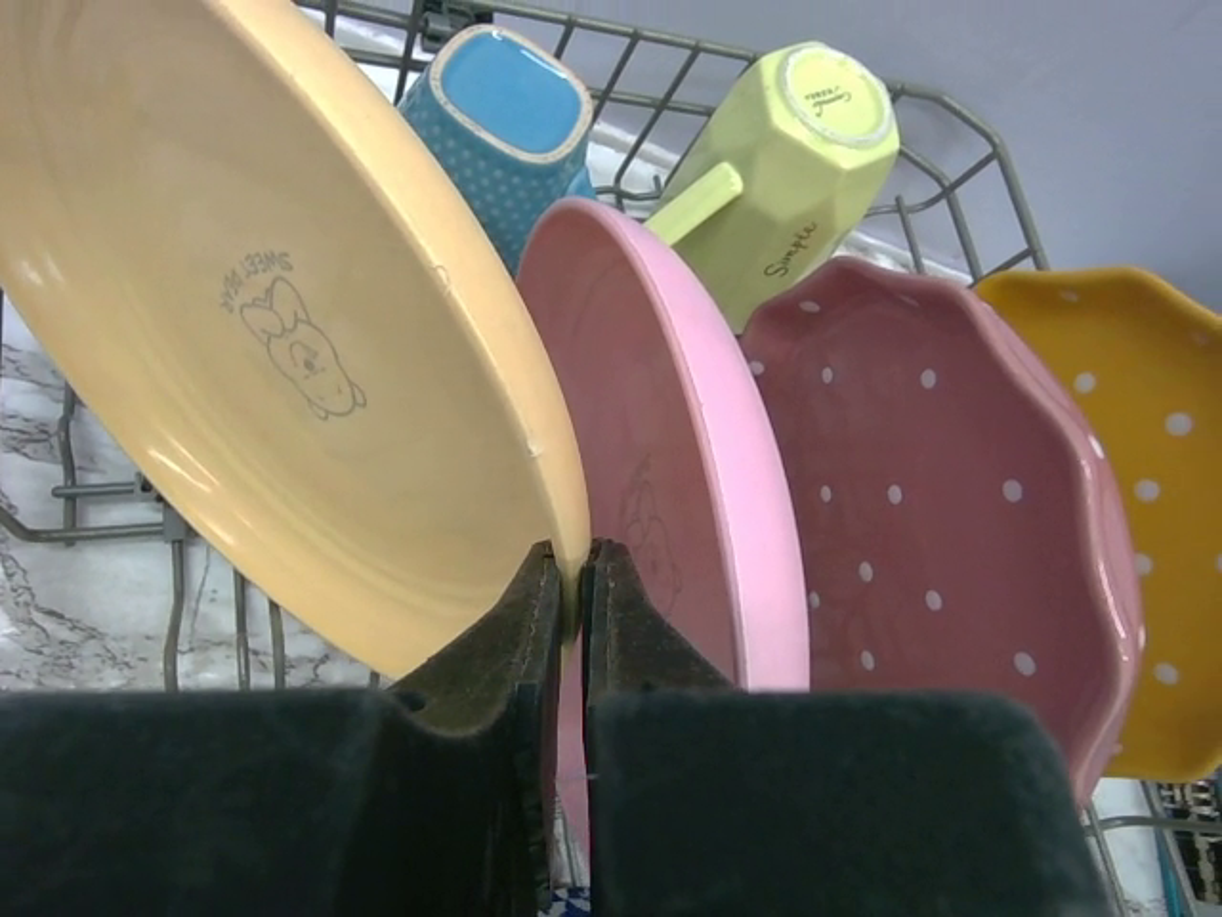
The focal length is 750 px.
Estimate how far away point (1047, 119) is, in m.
0.38
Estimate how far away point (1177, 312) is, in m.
0.24
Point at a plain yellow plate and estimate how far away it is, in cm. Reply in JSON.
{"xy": [243, 258], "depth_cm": 15.1}
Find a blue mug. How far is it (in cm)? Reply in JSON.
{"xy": [499, 109], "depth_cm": 23.2}
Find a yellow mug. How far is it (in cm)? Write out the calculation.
Pixel: (787, 167)
Edges: (709, 124), (844, 236)
Size in the image = √((844 − 709)² + (236 − 124)²) = 175 px
Real size ≈ 7.2 cm
Depth = focal length × real size / size in the image = 750 × 7.2 / 175 = 30.9 cm
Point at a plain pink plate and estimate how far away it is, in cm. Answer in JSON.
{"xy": [732, 526], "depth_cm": 12.5}
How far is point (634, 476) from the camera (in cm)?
21.1
